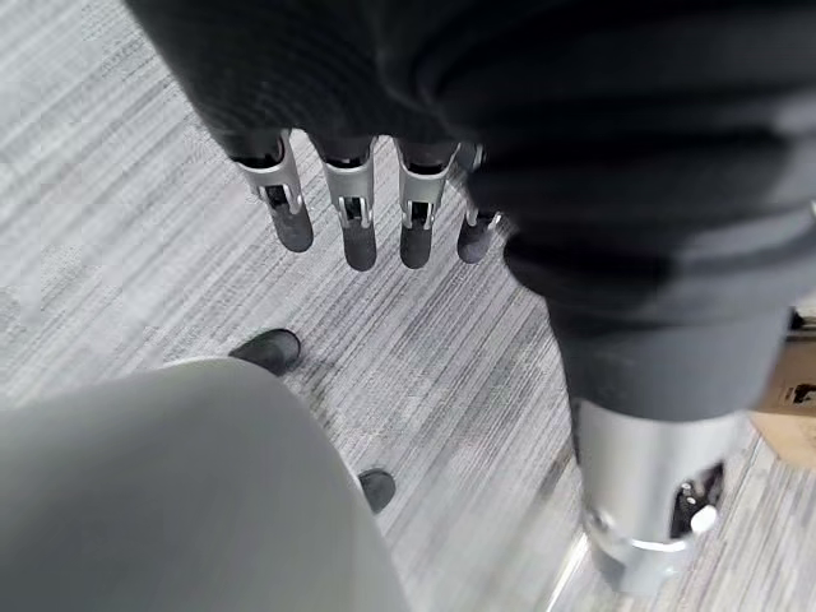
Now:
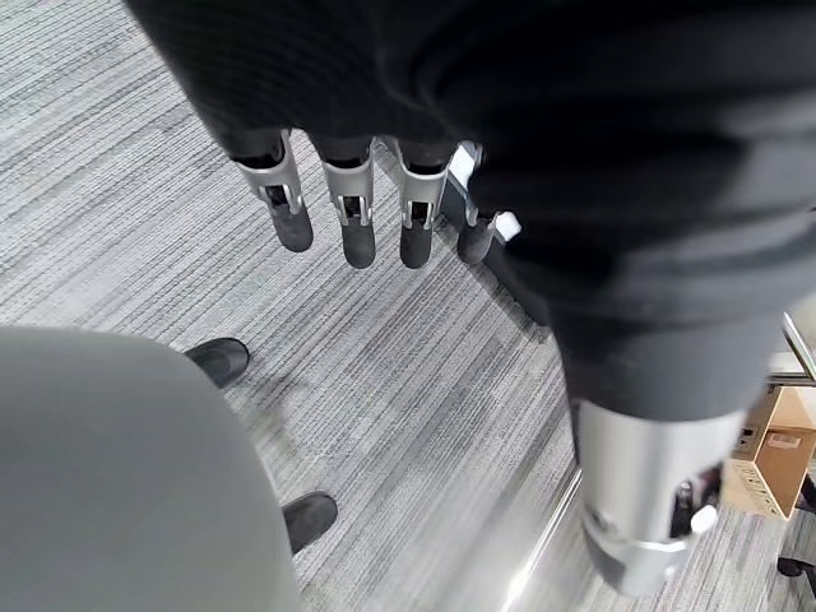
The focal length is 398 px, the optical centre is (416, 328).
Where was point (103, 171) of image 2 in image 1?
[146, 175]
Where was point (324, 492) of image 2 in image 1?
[381, 469]
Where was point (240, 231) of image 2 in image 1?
hidden
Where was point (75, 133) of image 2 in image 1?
[115, 138]
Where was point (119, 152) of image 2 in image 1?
[157, 154]
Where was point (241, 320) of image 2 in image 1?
[289, 310]
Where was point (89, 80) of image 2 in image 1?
[121, 83]
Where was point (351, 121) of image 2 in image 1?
on the gripper
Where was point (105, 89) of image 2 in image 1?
[137, 91]
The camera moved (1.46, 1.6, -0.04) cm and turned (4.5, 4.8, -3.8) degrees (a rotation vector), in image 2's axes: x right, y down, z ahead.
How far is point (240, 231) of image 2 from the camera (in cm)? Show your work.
In image 1: hidden, so can't triangulate
Estimated depth ≈ 55.8 cm
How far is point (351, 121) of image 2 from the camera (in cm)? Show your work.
In image 1: it moves with the camera, so can't triangulate
Estimated depth ≈ 8.8 cm
